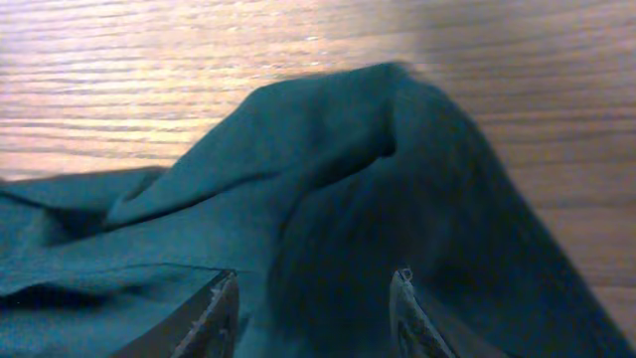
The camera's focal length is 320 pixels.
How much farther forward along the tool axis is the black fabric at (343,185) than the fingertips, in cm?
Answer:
5.4 cm
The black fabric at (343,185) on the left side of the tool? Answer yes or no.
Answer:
no
